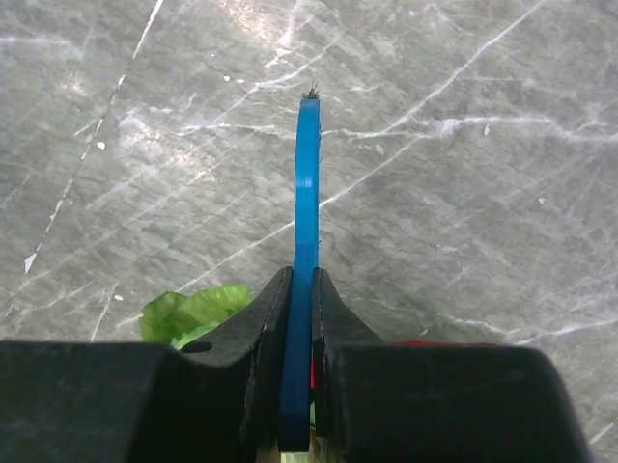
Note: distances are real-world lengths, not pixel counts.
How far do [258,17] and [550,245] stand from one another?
30.2 cm

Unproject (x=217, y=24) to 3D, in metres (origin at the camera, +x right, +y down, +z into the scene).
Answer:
(-0.074, -0.154, 0.283)

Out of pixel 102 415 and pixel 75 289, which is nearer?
pixel 102 415

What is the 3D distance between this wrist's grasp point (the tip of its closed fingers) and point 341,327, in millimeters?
62

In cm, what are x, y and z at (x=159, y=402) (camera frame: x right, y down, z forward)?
(-1.4, 1.5, 3.3)

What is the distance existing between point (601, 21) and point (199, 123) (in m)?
0.308

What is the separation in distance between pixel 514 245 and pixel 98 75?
370mm

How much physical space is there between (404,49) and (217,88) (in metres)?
0.146

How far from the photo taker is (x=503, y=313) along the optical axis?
346 mm

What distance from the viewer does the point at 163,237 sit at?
1.109 feet

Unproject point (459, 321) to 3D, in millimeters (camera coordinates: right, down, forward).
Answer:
(133, 86, 351)

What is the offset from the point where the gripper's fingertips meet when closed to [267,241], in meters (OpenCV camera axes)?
(-0.037, -0.008, 0.185)

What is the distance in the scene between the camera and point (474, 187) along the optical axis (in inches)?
12.27

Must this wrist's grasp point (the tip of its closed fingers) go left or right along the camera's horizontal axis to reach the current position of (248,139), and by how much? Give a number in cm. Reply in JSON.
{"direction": "left", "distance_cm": 4.9}

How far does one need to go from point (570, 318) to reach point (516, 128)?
18.5cm

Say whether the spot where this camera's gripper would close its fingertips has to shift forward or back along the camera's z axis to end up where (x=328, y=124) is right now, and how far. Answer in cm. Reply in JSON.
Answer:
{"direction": "forward", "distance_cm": 15.2}

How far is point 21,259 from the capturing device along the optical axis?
352 millimetres

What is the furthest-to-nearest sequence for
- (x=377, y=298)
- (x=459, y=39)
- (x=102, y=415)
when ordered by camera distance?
(x=377, y=298) > (x=459, y=39) > (x=102, y=415)

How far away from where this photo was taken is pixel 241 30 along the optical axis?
28.3cm

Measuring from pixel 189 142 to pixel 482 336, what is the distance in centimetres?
31.4

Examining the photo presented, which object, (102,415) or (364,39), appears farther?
(364,39)

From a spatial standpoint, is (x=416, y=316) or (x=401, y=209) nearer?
(x=401, y=209)

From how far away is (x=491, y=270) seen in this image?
334 millimetres

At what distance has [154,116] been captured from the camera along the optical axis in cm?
30.6

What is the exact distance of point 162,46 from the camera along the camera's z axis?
0.289 metres

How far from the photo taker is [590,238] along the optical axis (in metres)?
0.321

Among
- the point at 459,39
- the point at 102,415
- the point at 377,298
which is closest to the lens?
the point at 102,415
